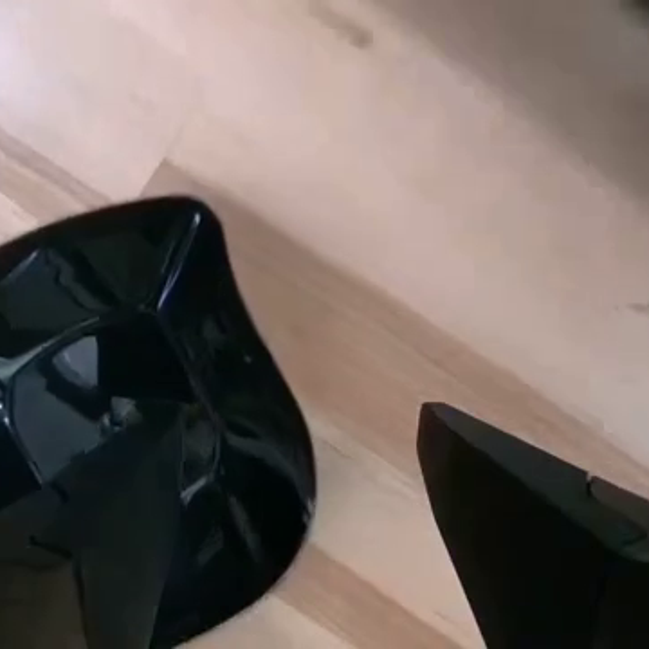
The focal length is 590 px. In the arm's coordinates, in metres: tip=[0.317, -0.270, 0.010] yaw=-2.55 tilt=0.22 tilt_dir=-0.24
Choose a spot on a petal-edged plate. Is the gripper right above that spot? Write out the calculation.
Petal-edged plate: pixel (82, 415)
Going straight down, the gripper lands at: (315, 400)
Offset right in the image ≈ -0.043 m
Offset up in the image ≈ 0.001 m
Image right, in the arm's axes = (cos(yaw), sin(yaw)) = (cos(-2.55), sin(-2.55)) = (-0.830, -0.558)
Image up, in the arm's axes = (-sin(yaw), cos(yaw)) = (0.558, -0.830)
Move = offset right * image right + offset up * image up = -0.043 * (-0.830, -0.558) + 0.001 * (0.558, -0.830) = (0.036, 0.023) m
Target = tip + move = (0.317, -0.270) + (0.036, 0.023) = (0.353, -0.247) m
Distance to move = sqrt(0.036^2 + 0.023^2) = 0.043 m
Lined up (within 0.02 m)? 0.043 >= 0.02, so no
